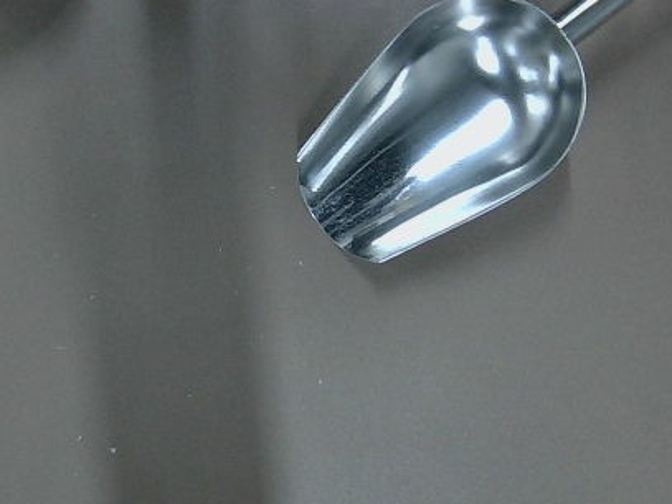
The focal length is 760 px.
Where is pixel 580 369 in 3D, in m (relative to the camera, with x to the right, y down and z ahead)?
(0.125, 0.060, 0.401)

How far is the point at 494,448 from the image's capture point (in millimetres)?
403

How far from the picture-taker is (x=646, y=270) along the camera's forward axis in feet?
1.312

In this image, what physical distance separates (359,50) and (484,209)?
0.110 metres

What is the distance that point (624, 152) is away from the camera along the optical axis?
400mm

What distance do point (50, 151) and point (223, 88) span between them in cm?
10.1

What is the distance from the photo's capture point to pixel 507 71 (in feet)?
1.225

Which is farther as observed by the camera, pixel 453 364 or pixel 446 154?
pixel 453 364

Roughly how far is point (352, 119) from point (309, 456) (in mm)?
177

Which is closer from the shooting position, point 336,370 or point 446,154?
point 446,154

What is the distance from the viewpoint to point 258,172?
406 millimetres

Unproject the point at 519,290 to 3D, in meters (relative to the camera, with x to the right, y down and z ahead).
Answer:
(0.095, 0.020, 0.402)

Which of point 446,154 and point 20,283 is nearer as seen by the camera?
point 446,154

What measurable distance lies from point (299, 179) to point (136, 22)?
0.125 meters

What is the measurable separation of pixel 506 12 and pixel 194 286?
0.685ft

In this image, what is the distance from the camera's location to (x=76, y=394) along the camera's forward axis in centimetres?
40.9

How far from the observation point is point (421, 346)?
0.404m

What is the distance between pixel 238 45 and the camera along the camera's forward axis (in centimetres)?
40.5

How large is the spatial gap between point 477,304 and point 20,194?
25.3 centimetres

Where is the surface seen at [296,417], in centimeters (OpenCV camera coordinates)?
(-2.1, 8.7, 40.6)

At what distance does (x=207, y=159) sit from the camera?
15.99 inches
